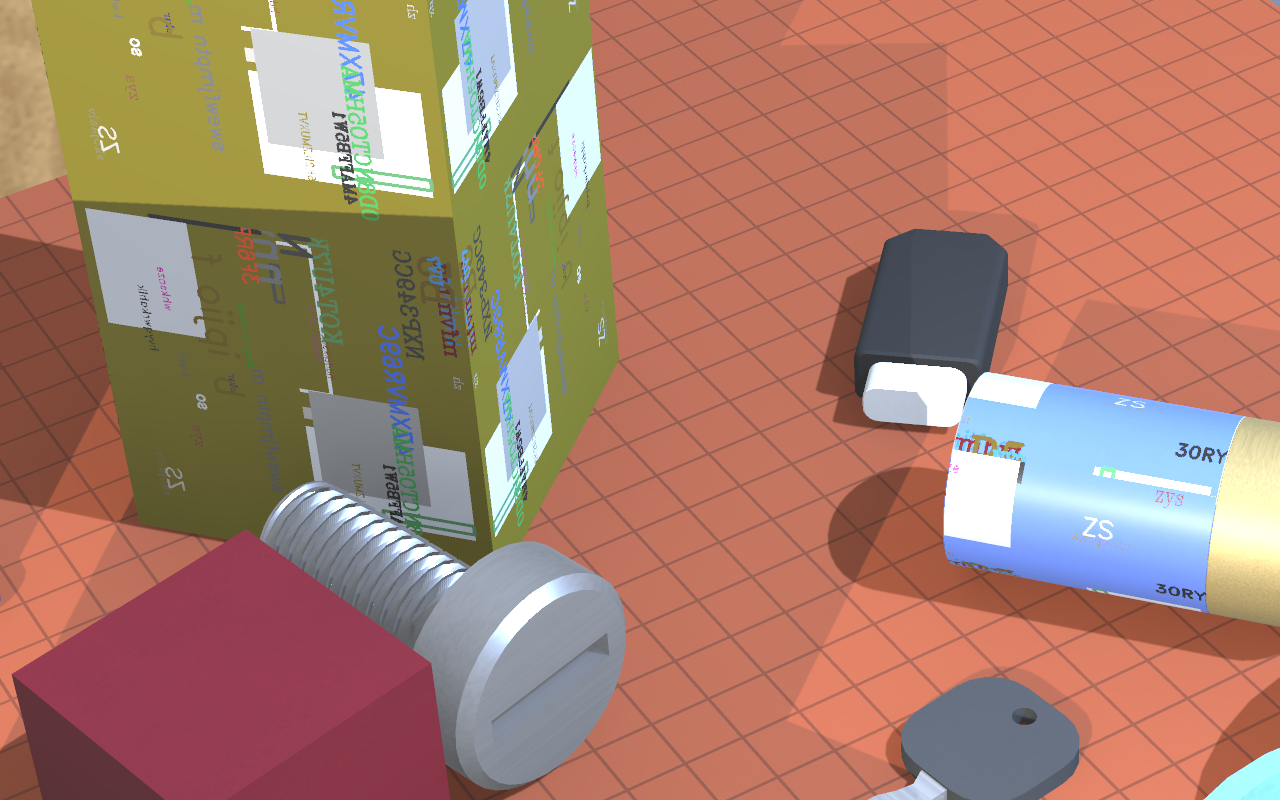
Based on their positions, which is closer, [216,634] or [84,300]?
[216,634]

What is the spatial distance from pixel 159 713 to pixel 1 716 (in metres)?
0.08

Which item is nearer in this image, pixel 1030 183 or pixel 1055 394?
pixel 1055 394

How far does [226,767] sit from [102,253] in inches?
4.33

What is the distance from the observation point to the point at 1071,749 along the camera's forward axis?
0.53m

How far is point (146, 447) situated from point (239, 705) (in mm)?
100

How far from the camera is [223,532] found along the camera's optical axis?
58.6 cm

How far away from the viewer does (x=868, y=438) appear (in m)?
0.60

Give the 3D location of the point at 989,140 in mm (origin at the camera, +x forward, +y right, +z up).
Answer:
(669, 70, 52)

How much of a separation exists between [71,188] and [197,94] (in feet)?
0.11

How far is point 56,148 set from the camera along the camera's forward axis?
2.469ft

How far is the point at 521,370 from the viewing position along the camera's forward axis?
567mm

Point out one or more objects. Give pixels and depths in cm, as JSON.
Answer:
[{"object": "bolt", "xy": [476, 628], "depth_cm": 51.4}]

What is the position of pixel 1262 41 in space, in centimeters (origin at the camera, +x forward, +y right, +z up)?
(69.1, 12.8, 7.4)

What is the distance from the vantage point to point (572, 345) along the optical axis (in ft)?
1.94

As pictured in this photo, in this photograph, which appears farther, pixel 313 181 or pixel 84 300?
pixel 84 300

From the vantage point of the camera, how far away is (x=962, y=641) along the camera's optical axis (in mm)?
556

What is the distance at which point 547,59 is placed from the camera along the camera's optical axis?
55.5 cm
